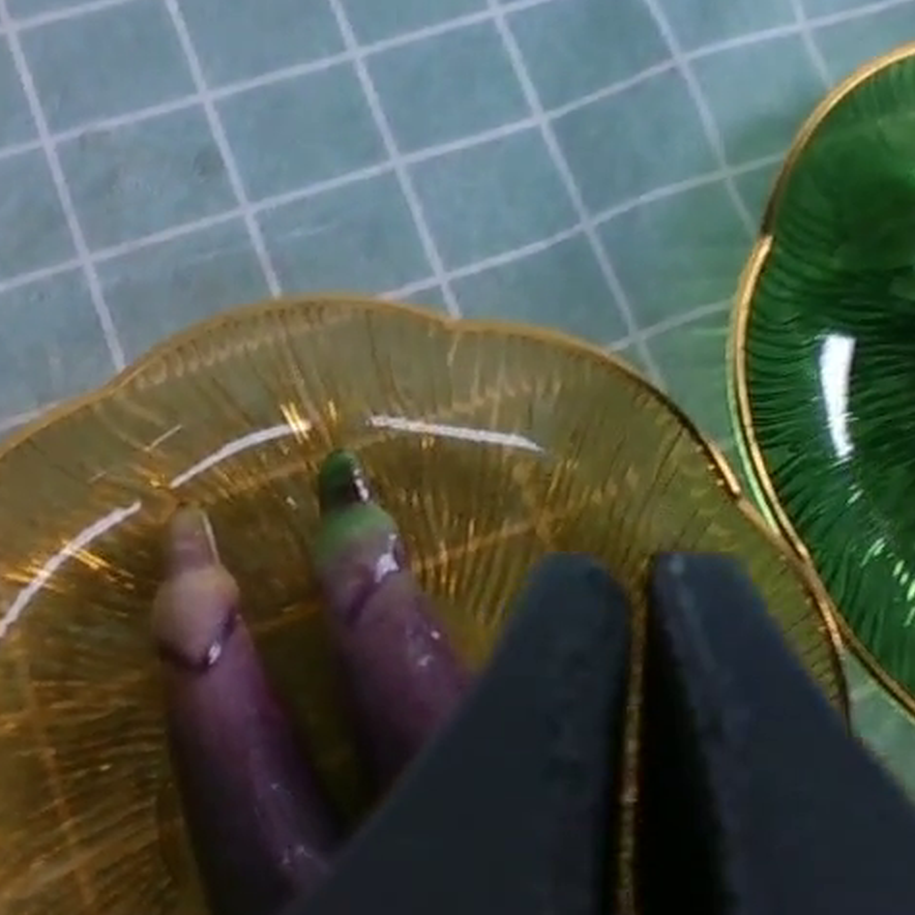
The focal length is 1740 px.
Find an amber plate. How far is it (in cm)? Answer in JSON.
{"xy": [8, 823], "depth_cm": 43.4}
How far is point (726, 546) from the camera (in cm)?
47.6
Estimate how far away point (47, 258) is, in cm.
50.6
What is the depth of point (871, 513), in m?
0.497
